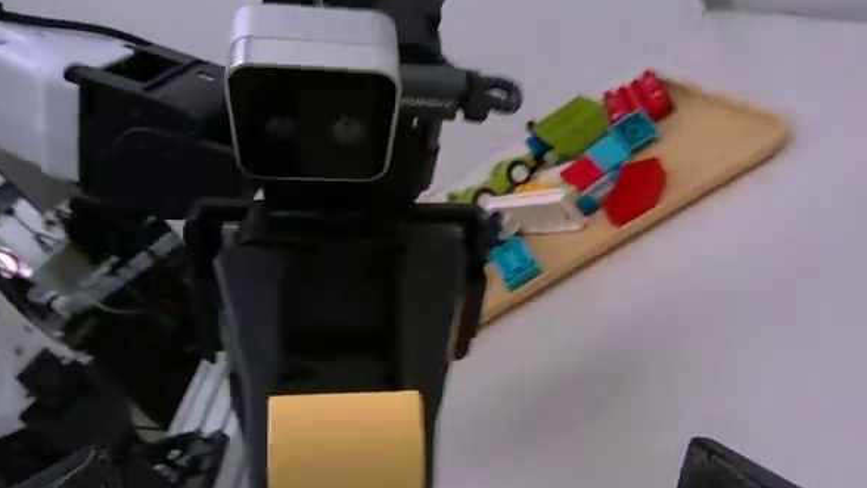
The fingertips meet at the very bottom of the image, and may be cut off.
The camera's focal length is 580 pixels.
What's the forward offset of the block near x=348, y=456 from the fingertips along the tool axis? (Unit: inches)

0.7 in in the pointing direction.

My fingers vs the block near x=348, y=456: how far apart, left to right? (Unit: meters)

Probably 0.011 m left.

